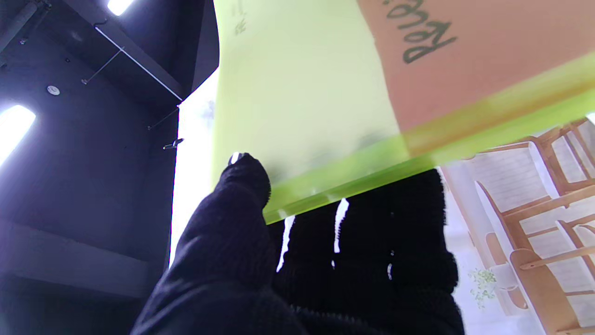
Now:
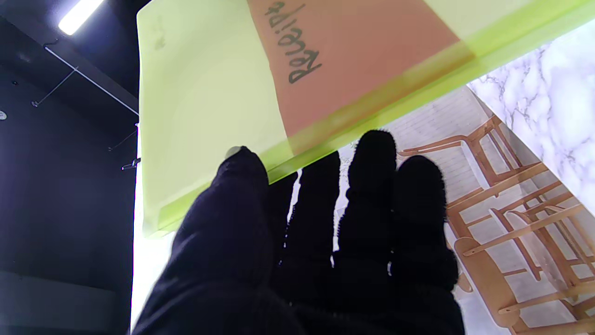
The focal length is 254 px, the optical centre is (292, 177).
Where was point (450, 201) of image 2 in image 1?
[510, 207]
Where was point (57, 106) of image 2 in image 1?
[103, 84]
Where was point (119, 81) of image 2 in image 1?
[160, 62]
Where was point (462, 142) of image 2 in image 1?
[530, 144]
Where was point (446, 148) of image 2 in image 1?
[510, 149]
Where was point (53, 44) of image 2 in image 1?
[102, 24]
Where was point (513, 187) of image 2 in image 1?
[588, 198]
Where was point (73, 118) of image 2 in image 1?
[117, 97]
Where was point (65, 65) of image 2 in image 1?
[112, 45]
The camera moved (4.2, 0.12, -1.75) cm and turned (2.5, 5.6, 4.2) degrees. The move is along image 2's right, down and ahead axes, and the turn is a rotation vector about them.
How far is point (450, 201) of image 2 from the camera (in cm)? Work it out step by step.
In image 1: (510, 207)
Lens distortion: small
Corrected for the turn = (510, 207) rotated by (-2.5, -5.6, -4.2) degrees = (473, 202)
Parallax in x = 473 - 450 = 23 px
Pixels from centre = 473 - 292 = 181 px
Depth = (focal length × move right - pixels from centre × move ahead) / parallax = (254 × 4.2 - 181 × (-1.75)) / 23 = (1066.8 - (-316.75)) / 23 = 1383.55 / 23 = 60.2 cm
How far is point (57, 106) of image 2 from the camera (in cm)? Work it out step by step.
In image 1: (103, 84)
Lens distortion: small
Corrected for the turn = (103, 84) rotated by (-2.5, -5.6, -4.2) degrees = (58, 105)
Parallax in x = 58 - 57 = 1 px, too small to triangulate
Estimated depth ≈ 271.7 cm
